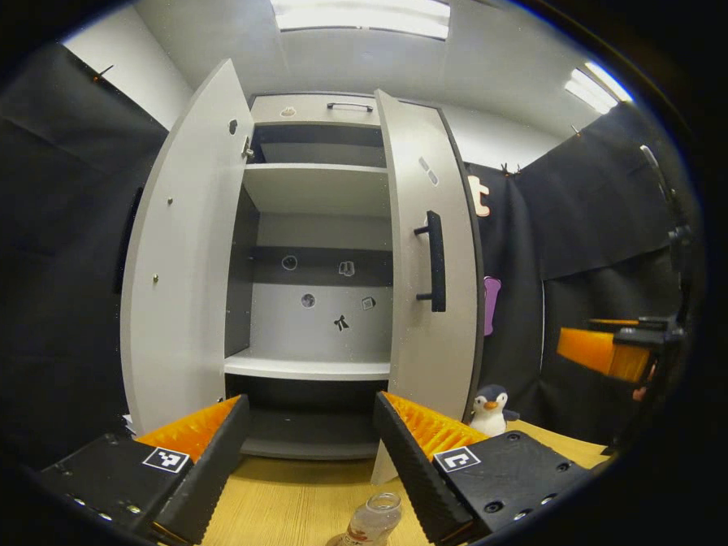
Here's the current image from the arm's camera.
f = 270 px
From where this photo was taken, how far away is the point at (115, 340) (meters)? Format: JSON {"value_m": 0.551}
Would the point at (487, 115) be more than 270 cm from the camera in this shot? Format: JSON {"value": false}
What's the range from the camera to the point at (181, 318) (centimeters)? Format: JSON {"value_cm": 23.7}
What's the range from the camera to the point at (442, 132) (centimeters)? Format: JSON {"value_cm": 53.7}
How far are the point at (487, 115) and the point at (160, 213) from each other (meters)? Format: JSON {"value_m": 2.104}
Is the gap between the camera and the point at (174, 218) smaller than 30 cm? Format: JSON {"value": true}
